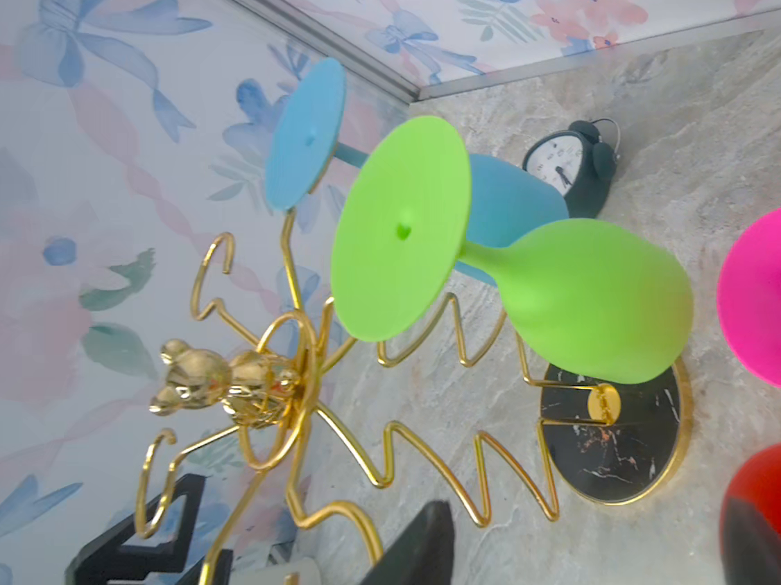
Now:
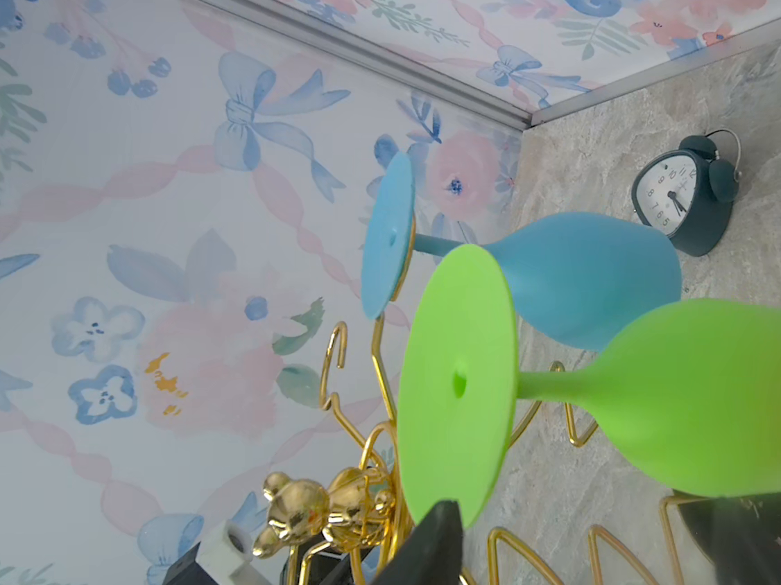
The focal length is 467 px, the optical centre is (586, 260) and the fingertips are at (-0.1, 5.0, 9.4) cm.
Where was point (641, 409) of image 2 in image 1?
[544, 283]
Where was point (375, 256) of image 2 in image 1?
[286, 156]
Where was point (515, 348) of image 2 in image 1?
[468, 204]
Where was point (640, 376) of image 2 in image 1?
[544, 259]
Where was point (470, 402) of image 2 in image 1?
[415, 243]
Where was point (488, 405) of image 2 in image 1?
[436, 247]
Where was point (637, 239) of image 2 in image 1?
[537, 184]
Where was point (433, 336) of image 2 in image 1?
[379, 192]
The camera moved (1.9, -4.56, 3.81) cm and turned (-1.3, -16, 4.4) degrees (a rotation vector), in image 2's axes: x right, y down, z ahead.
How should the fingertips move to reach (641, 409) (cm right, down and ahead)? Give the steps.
In image 1: (544, 283)
Lens distortion: small
Corrected for the turn = (544, 283) rotated by (1.3, 16, -4.4) degrees = (677, 271)
Shift in y = 271 - 409 = -138 px
Pixels from centre = 271 - 260 = 11 px
Depth = (focal length × move down - pixels from centre × move ahead) / shift = (467 × (-4.56) - 11 × 3.81) / (-138) = (-2129.52 - 41.91) / (-138) = -2171.43 / (-138) = 15.7 cm
Right of the camera ≈ 1.9 cm
Down from the camera ≈ 4.7 cm
Offset = (right, down, depth) - fingertips = (1.9, 4.7, 15.7) - (-0.1, 5.0, 9.4) = (2.0, -0.3, 6.3) cm
Between the fingers? no
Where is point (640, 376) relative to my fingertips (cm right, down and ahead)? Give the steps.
In image 1: (544, 259)
Lens distortion: small
Corrected for the turn = (544, 259) rotated by (1.3, 16, -4.4) degrees = (675, 246)
Shift in y = 246 - 376 = -130 px
Pixels from centre = 246 - 260 = -14 px
Depth = (focal length × move down - pixels from centre × move ahead) / shift = (467 × (-4.56) - (-14) × 3.81) / (-130) = (-2129.52 - (-53.34)) / (-130) = -2076.18 / (-130) = 16.0 cm
Right of the camera ≈ 1.9 cm
Down from the camera ≈ 3.7 cm
Offset = (right, down, depth) - fingertips = (1.9, 3.7, 16.0) - (-0.1, 5.0, 9.4) = (2.0, -1.3, 6.6) cm
Between the fingers? no
